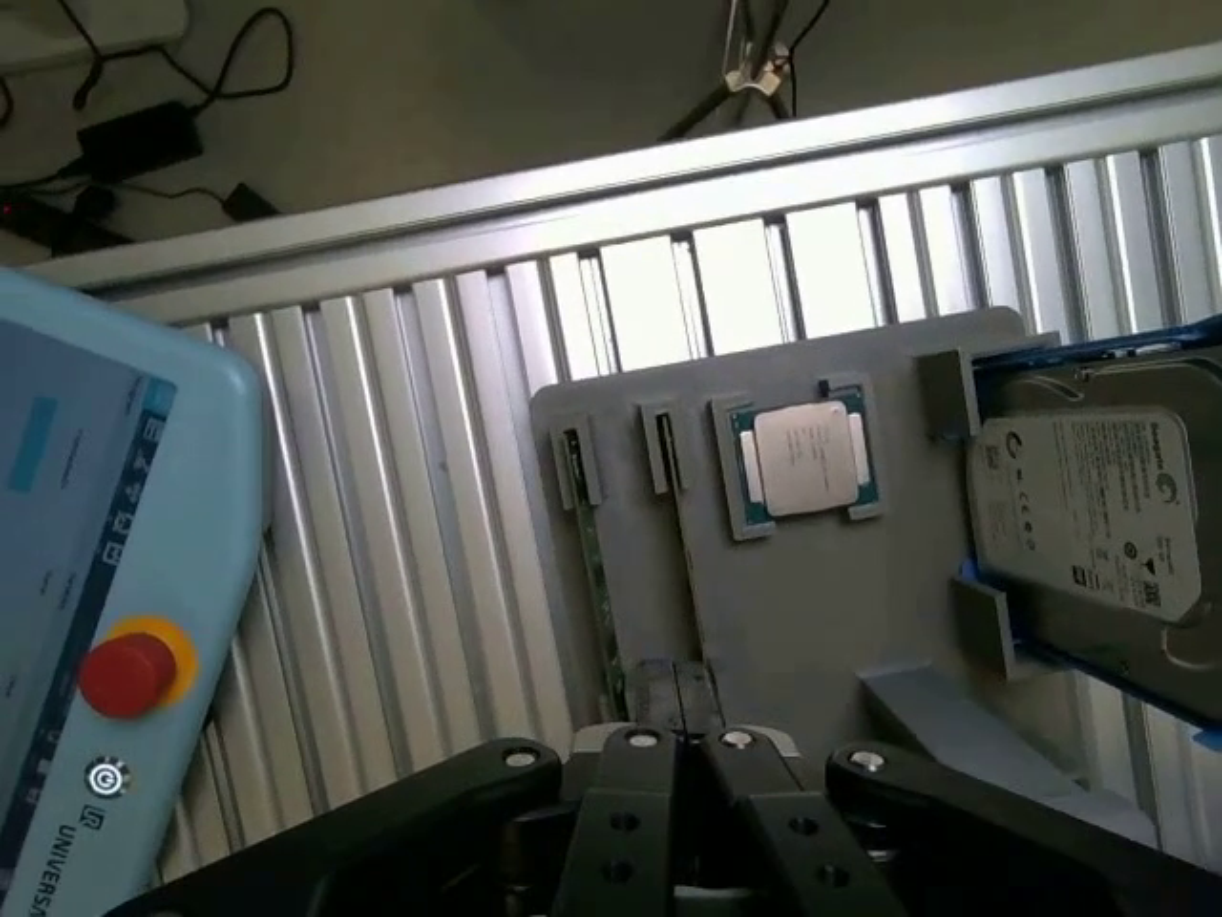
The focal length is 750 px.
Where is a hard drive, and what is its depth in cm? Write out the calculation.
Position in the image: (1096, 449)
Edge pixels: (1095, 344), (1095, 673)
Span in the image = 673 - 344 = 329 px
Physical span ~ 10.7 cm
Distance from the camera = focal length * physical span / span in the image = 750 * 10.7 / 329 = 24.4 cm
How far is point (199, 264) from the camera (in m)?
0.320
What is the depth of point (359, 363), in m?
0.323
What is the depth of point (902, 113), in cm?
31.4
